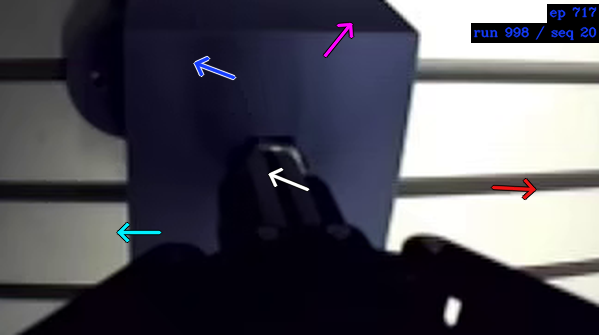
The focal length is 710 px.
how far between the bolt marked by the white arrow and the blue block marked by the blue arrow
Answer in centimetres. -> The actual distance between the bolt marked by the white arrow and the blue block marked by the blue arrow is close to 3.2 cm.
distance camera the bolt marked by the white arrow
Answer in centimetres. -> The estimated depth of the bolt marked by the white arrow from the camera is 16.6 cm.
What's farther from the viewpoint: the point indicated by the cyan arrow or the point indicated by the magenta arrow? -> Ranking the point indicated by the cyan arrow and the point indicated by the magenta arrow by depth, the farther comes out as the point indicated by the cyan arrow.
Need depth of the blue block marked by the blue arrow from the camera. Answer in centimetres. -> The depth of the blue block marked by the blue arrow is 16.9 cm.
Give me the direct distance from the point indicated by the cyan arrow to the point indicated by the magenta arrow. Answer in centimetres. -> The distance of the point indicated by the cyan arrow from the point indicated by the magenta arrow is about 14.0 cm.
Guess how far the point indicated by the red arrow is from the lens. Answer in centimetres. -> From where the picture was taken, the point indicated by the red arrow is about 30.1 cm away.
